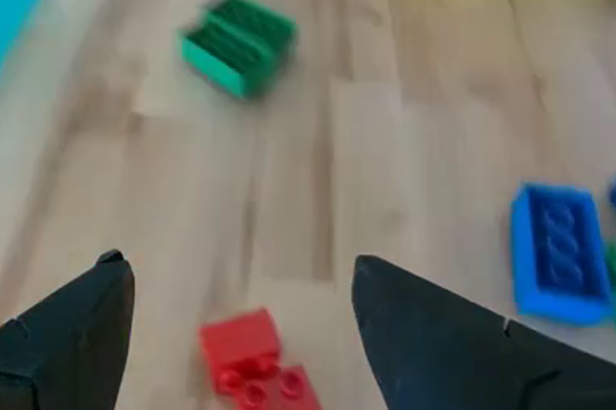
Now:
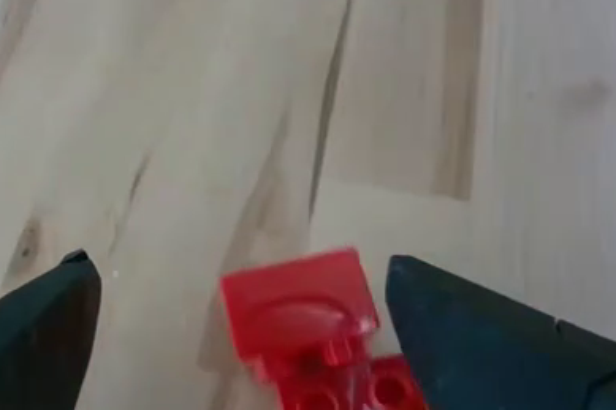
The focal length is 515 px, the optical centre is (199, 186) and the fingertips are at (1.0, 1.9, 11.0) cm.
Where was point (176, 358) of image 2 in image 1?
[171, 391]
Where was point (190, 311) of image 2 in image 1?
[177, 361]
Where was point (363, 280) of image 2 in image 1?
[273, 326]
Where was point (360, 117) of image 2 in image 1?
[268, 239]
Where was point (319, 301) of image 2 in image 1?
[252, 339]
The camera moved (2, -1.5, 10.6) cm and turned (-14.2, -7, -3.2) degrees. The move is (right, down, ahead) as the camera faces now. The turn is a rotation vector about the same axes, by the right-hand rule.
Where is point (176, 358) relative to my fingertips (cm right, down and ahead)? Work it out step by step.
Match in image 1: (171, 391)
Lens distortion: small
Corrected for the turn = (171, 391) rotated by (14.2, 7, 3.2) degrees = (227, 254)
Shift in y = 254 - 358 = -104 px
Pixels from centre = 254 - 186 = 68 px
Depth = (focal length * move down - pixels from centre * move ahead) / shift = (515 * (-1.5) - 68 * 10.6) / (-104) = (-772.5 - 720.8) / (-104) = -1493.3 / (-104) = 14.4 cm
Right of the camera = (x - centre x) * depth / focal length = (176 - 199) * 14.4 / 515 = -0.6 cm
Down from the camera = (y - centre y) * depth / focal length = (358 - 186) * 14.4 / 515 = 4.8 cm
From the fingertips = (right, down, depth) - fingertips = (-0.6, 4.8, 14.4) - (1.0, 1.9, 11.0) = (-1.6, 2.9, 3.4) cm
If I closed now, would that point be between the fingertips? no
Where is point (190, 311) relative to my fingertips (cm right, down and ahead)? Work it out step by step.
Match in image 1: (177, 361)
Lens distortion: small
Corrected for the turn = (177, 361) rotated by (14.2, 7, 3.2) degrees = (234, 228)
Shift in y = 228 - 311 = -83 px
Pixels from centre = 228 - 186 = 42 px
Depth = (focal length * move down - pixels from centre * move ahead) / shift = (515 * (-1.5) - 42 * 10.6) / (-83) = (-772.5 - 445.2) / (-83) = -1217.7 / (-83) = 14.7 cm
Right of the camera = (x - centre x) * depth / focal length = (190 - 199) * 14.7 / 515 = -0.3 cm
Down from the camera = (y - centre y) * depth / focal length = (311 - 186) * 14.7 / 515 = 3.6 cm
From the fingertips = (right, down, depth) - fingertips = (-0.3, 3.6, 14.7) - (1.0, 1.9, 11.0) = (-1.3, 1.7, 3.7) cm
If I closed now, would that point be between the fingertips? no
